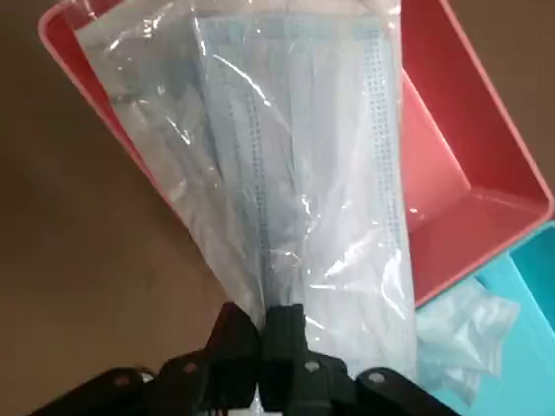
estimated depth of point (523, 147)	276 millimetres.
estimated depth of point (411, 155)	368 millimetres.
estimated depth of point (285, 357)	108 millimetres.
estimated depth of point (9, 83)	337 millimetres.
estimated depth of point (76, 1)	252 millimetres.
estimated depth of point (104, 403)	89 millimetres.
